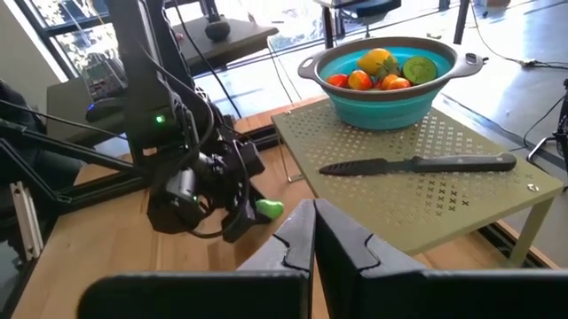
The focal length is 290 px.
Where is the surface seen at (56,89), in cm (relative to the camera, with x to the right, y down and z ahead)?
(-90.8, -26.9, 110.1)

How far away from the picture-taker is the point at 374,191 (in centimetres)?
32.7

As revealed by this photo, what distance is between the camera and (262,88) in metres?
3.039

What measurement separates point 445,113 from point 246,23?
0.910 meters

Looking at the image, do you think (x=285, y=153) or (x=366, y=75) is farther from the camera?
(x=285, y=153)

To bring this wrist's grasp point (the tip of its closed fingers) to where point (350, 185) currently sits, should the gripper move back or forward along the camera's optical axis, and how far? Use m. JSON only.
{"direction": "forward", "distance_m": 0.231}

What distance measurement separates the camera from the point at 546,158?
1.596m

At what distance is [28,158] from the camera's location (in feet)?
1.840

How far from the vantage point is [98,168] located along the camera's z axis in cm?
73.7

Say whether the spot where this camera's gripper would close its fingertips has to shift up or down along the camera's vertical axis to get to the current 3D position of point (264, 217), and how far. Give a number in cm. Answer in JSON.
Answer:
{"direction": "down", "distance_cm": 8.3}

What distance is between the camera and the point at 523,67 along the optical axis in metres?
2.466

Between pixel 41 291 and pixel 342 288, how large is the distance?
2.028ft

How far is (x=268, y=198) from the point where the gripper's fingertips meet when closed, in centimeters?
45.8

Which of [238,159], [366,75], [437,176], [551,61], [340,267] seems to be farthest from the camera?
[551,61]

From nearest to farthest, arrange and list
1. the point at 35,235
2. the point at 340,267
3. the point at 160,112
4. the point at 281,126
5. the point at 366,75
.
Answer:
the point at 340,267
the point at 160,112
the point at 366,75
the point at 281,126
the point at 35,235

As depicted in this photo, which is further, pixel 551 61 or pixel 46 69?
pixel 46 69

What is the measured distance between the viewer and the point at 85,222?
23.25 inches

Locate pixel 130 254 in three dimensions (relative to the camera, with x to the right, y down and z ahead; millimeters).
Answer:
(-283, 170, 505)

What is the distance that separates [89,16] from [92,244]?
360.5cm

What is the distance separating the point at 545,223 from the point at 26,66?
421.3cm

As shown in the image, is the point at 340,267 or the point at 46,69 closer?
the point at 340,267

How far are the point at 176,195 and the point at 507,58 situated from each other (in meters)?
3.329

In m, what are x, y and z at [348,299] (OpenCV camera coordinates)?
(0.013, 0.032, 0.065)

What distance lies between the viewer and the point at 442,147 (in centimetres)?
36.0

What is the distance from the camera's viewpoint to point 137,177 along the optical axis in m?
0.660

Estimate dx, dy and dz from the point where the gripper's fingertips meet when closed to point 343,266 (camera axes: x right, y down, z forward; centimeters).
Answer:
(0.2, 0.7, -4.1)

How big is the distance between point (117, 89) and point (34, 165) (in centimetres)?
42.8
